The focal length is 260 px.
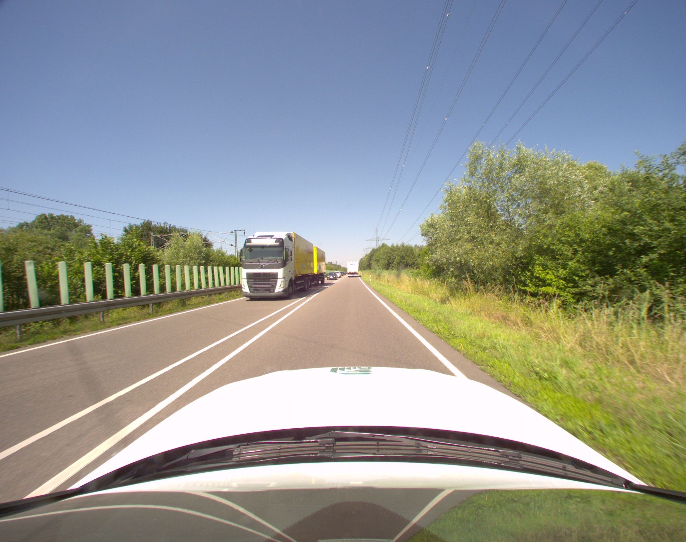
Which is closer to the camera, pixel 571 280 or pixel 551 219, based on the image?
pixel 571 280

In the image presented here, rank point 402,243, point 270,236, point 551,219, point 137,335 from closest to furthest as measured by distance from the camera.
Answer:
1. point 137,335
2. point 551,219
3. point 270,236
4. point 402,243

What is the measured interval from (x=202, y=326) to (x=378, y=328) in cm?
515

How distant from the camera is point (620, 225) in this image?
569cm

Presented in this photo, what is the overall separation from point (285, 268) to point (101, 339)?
9.02m

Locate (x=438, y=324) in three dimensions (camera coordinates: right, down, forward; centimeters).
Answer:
(239, 142, 679)

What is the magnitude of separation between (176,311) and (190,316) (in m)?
1.90

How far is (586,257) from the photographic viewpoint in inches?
273

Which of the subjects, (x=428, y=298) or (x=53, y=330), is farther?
(x=428, y=298)

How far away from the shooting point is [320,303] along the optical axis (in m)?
12.4

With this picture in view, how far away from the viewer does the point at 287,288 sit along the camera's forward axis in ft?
48.6

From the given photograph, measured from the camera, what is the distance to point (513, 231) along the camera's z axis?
12.0 metres

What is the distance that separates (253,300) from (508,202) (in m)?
13.8

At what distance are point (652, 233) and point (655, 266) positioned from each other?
703 mm

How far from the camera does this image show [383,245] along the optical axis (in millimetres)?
60727

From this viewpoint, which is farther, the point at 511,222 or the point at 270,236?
the point at 270,236

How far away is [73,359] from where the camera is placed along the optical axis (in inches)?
185

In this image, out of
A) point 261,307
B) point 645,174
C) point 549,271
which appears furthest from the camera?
point 261,307

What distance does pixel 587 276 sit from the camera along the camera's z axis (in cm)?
688

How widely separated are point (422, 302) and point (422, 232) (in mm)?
10314

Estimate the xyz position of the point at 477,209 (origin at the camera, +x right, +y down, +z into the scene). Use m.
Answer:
(6.74, -3.09, 13.30)

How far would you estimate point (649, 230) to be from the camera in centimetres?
552

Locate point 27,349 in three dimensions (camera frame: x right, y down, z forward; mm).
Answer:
(-6868, 1685, 5502)
